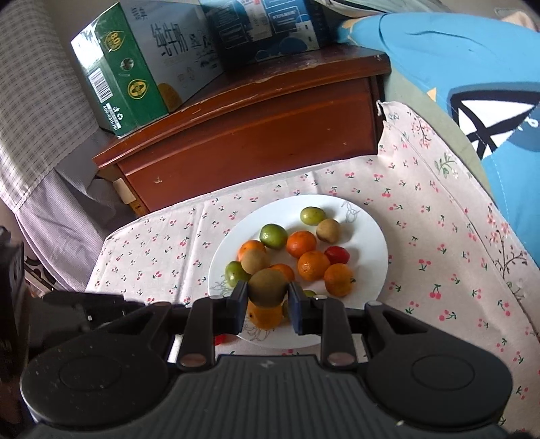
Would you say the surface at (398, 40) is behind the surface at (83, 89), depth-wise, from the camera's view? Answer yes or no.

no

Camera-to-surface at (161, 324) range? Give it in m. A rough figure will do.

The depth of the surface at (161, 324) is 0.07 m.

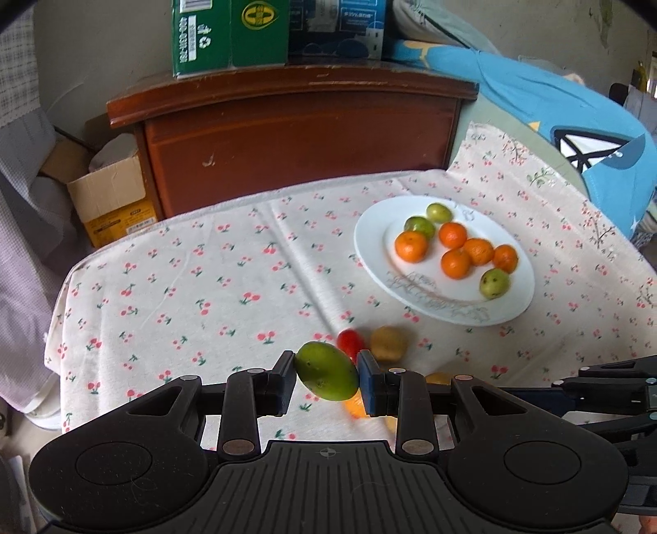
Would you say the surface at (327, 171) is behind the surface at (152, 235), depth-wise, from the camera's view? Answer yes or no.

yes

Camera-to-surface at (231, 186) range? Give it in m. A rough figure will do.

The depth of the surface at (231, 186) is 0.33 m.

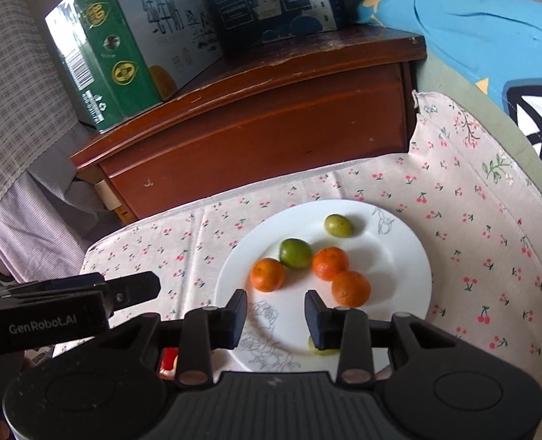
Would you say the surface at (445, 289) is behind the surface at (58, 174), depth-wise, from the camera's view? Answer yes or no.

no

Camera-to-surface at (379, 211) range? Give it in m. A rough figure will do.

The depth of the surface at (379, 211) is 0.28 m.

